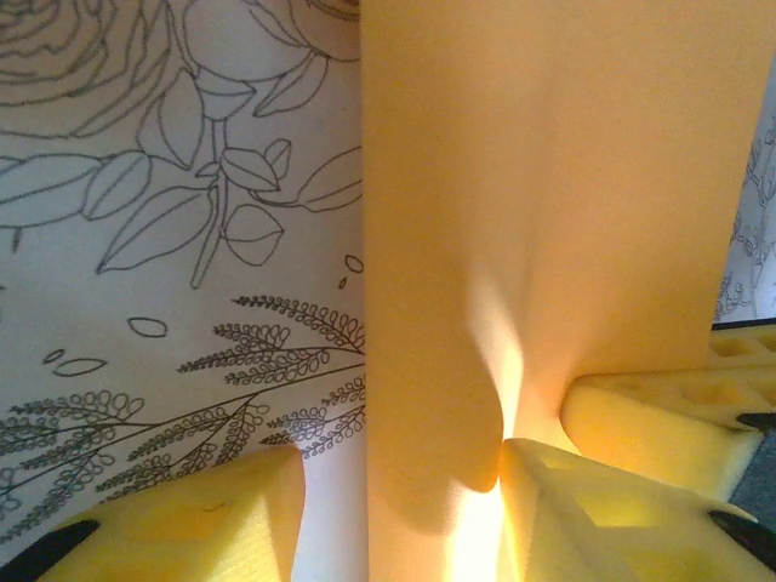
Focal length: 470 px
If you stood in front of the camera looking at it, would the fern-printed table cover @ (x=182, y=267) be on your right?
yes

To put the fern-printed table cover @ (x=182, y=267) at the image centre by turning the camera, should the camera turn right or left?
left

